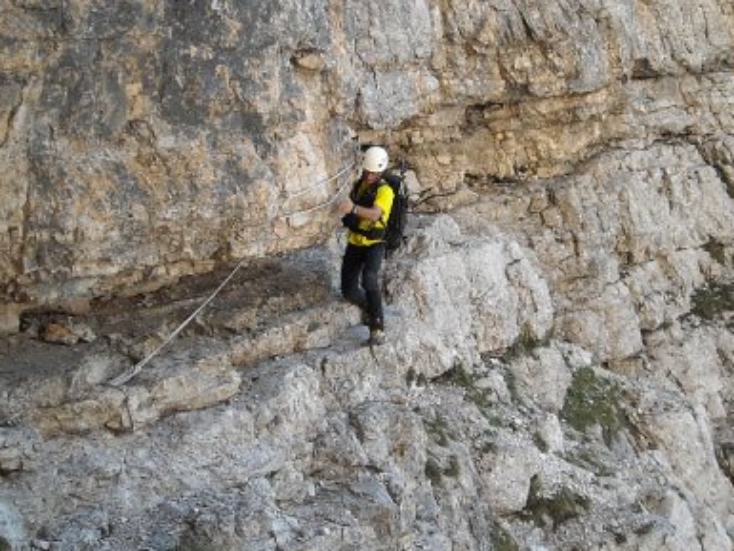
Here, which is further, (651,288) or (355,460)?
(651,288)

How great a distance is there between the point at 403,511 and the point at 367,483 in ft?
1.54

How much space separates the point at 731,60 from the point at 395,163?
862 centimetres

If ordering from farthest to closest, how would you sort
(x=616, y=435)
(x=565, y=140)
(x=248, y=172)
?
1. (x=565, y=140)
2. (x=616, y=435)
3. (x=248, y=172)

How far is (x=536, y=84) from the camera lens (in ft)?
50.1

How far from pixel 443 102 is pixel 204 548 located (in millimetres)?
8960

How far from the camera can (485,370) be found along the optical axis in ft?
42.5

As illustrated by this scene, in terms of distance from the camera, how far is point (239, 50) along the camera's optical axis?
9.60 meters

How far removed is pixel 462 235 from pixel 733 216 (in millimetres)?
7490

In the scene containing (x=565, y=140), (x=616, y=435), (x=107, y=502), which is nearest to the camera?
(x=107, y=502)

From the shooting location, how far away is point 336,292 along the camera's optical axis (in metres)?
11.8

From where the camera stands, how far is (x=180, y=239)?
971 centimetres

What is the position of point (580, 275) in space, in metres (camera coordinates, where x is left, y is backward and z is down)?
(-3.83, -16.27, 0.00)

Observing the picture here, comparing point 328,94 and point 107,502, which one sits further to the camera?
point 328,94

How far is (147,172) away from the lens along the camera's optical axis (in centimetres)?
931

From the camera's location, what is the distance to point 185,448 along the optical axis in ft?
29.7

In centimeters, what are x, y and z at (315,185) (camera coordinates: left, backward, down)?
(60, -1067, -105)

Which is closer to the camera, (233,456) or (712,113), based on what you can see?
(233,456)

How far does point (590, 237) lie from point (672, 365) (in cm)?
296

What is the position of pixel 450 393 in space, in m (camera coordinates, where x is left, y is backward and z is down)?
(-1.11, -12.16, 1.56)

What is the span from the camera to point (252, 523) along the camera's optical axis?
833 cm

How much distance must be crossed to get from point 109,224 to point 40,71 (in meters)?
1.59

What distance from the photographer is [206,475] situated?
8.94m
